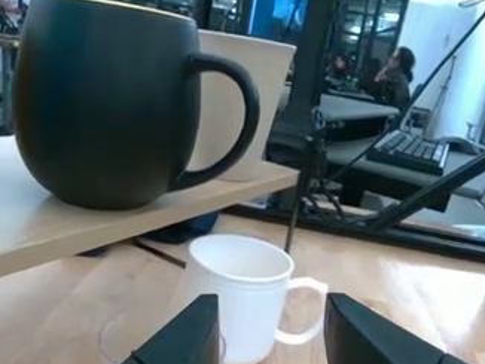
Question: Reading the image from its left edge, does the black mug come later than the handle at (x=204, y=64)?
Answer: No

Question: To widen the gap between the handle and the black mug by moving only the handle, should it be shoved right or left in the image?
Answer: Right

